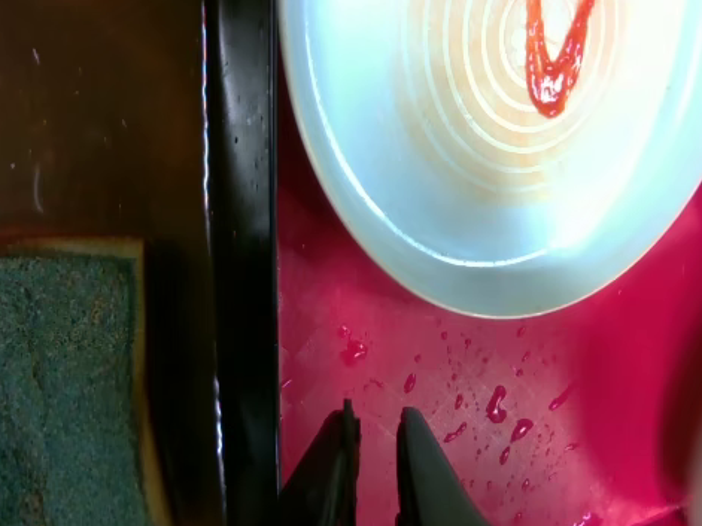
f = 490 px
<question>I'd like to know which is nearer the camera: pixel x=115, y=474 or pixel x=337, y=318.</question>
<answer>pixel x=115, y=474</answer>
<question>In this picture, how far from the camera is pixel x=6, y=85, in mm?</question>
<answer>114</answer>
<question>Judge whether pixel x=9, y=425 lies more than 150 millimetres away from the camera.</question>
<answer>no</answer>
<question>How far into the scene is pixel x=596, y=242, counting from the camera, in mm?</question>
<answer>183</answer>
